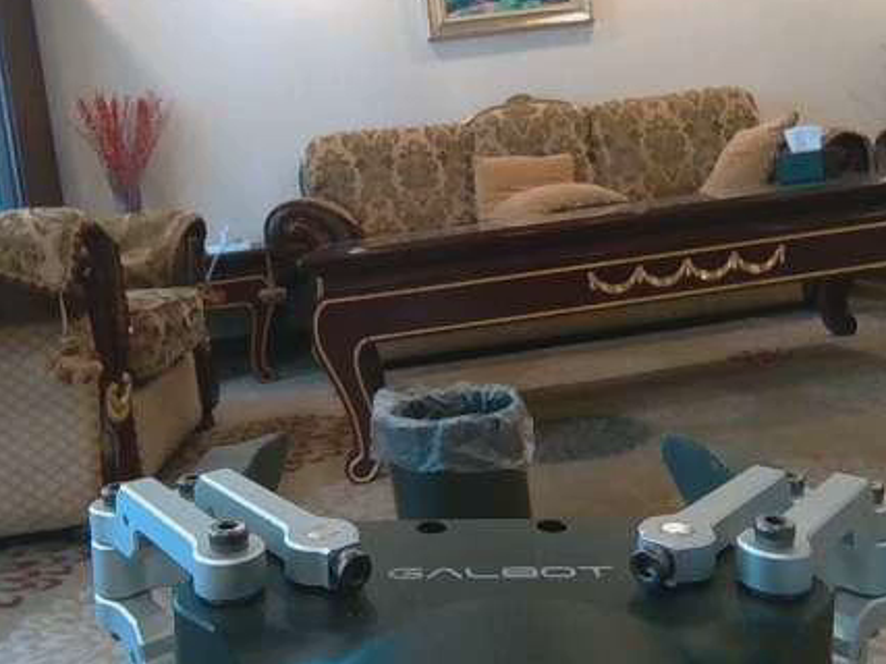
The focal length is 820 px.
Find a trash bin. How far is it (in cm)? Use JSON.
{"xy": [457, 443], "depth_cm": 121.0}
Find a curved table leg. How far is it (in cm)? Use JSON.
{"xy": [831, 314], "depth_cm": 262.5}
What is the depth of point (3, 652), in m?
1.234
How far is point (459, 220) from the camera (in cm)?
351.0
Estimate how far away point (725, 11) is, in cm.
398.2
